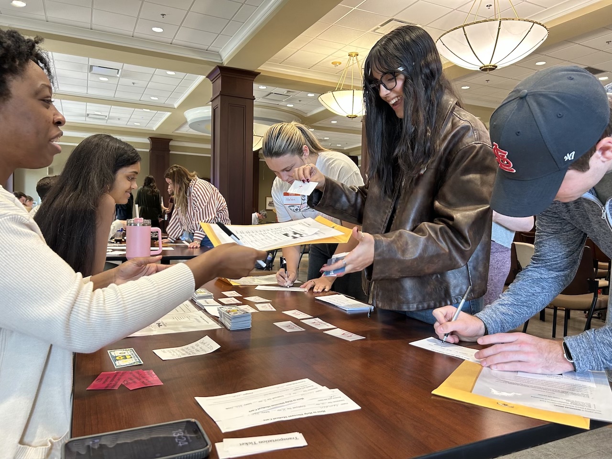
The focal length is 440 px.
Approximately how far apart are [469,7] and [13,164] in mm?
5223

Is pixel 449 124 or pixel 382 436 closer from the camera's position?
pixel 382 436

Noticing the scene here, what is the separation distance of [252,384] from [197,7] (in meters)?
5.13

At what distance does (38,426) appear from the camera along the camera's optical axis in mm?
833

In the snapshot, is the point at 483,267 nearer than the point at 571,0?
Yes

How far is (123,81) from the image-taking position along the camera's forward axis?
309 inches

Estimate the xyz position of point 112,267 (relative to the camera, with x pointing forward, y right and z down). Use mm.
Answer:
(3150, -1389, 269)

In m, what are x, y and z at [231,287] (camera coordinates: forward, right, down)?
(1.95, -0.33, 0.26)

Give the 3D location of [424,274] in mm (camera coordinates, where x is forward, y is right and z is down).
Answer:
(1247, 337, 127)

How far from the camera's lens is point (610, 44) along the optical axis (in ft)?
18.9

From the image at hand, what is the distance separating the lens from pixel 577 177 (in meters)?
0.86

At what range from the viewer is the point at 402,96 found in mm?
1381

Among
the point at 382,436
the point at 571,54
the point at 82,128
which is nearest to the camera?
the point at 382,436

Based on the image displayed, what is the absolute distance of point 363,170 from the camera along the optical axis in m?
8.87

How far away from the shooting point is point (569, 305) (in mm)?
3541

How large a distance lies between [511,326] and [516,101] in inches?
25.1

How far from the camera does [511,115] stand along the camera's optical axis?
83cm

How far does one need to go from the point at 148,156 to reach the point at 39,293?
14.1 metres

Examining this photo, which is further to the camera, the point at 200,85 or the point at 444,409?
the point at 200,85

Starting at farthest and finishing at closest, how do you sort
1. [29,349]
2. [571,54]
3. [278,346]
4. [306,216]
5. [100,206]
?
[571,54]
[306,216]
[100,206]
[278,346]
[29,349]

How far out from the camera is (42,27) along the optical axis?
215 inches

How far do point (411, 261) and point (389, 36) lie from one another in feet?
2.31

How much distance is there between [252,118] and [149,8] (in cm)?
224
